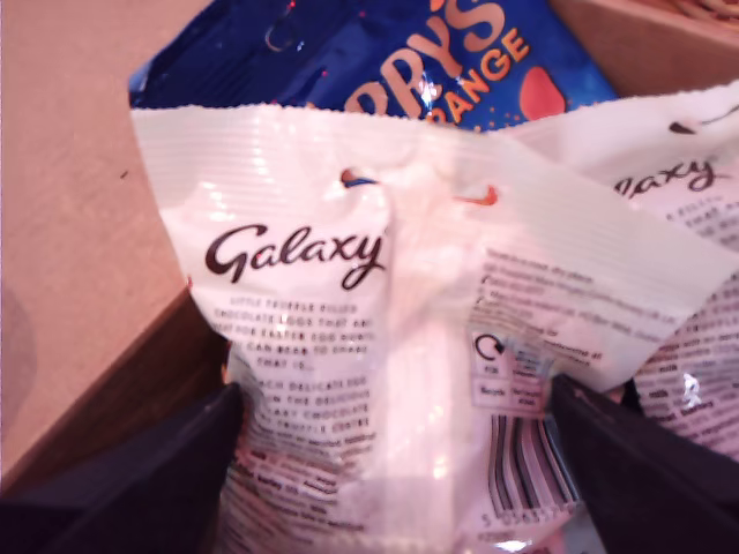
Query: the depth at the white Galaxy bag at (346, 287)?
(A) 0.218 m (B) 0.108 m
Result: B
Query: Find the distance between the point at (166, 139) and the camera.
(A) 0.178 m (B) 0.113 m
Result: B
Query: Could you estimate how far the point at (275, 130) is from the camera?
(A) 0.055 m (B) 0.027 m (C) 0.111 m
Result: C
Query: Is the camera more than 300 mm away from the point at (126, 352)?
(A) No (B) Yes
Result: A
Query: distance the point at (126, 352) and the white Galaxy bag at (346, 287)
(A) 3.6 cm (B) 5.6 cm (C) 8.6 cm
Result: B
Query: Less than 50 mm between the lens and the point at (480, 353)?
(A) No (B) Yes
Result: A
